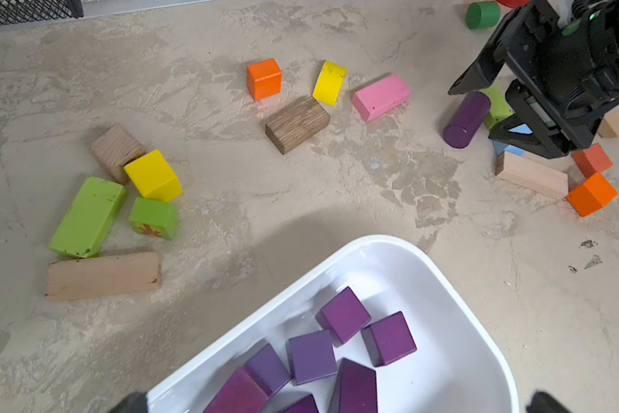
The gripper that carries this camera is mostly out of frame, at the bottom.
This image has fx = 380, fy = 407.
How far laterally do the gripper fingers have to travel to be aligned with the white storage bin at (456,393) in cm? Digits only. Count right as positive.
9.4
How much does the wrist need to advance for the fingertips to be even with the white storage bin at (456,393) in cm? Digits only.
14.5
